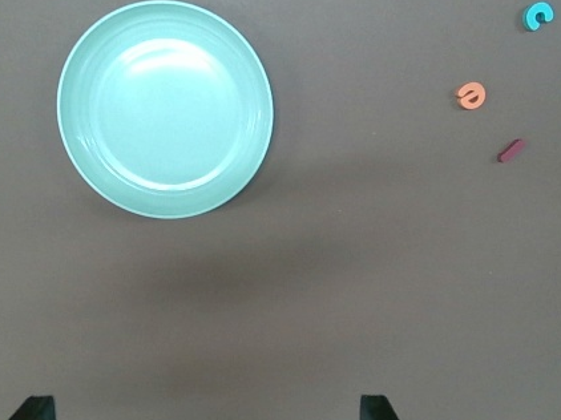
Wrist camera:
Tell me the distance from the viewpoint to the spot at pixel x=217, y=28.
45.7 cm
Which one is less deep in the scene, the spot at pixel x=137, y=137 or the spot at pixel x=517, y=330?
the spot at pixel x=137, y=137
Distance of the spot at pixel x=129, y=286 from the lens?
52.7 cm
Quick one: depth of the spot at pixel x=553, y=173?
54.0 cm
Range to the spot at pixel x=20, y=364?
53.6 cm
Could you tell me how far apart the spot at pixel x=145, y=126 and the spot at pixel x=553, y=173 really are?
41.1 cm
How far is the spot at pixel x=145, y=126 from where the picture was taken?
48.4 cm
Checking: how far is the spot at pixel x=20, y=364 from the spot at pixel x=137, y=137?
28.3 cm
